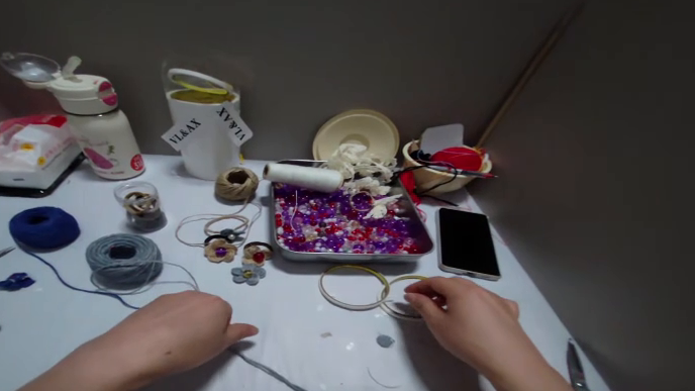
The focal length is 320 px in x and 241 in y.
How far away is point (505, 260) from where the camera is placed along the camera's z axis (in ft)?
1.57

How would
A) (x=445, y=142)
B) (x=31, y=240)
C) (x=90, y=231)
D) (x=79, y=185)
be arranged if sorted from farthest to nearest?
(x=445, y=142), (x=79, y=185), (x=90, y=231), (x=31, y=240)

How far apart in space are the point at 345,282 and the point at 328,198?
0.620ft

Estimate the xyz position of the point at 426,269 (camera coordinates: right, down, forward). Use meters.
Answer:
(0.102, 0.128, 0.435)

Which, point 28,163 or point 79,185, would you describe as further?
point 79,185

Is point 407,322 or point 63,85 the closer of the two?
point 407,322

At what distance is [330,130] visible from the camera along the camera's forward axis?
581mm

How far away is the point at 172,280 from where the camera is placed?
0.33 m

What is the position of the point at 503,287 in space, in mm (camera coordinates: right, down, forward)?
(195, 157, 434)

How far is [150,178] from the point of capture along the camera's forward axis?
1.691 ft

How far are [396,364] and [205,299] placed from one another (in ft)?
0.70

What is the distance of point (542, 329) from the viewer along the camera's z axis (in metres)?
0.39

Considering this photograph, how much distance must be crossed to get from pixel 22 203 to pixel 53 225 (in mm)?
137

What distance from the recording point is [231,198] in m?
0.48

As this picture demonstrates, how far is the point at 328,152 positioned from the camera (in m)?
0.60

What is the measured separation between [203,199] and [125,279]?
22.3cm

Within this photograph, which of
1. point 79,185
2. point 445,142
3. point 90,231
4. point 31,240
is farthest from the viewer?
point 445,142

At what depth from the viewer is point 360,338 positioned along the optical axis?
31.4 cm

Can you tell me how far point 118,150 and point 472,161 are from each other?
535mm

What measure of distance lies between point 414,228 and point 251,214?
23.0cm

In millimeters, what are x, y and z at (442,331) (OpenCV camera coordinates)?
(81, 151, 267)

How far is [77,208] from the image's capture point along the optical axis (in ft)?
1.37

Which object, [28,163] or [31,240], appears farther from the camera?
[28,163]
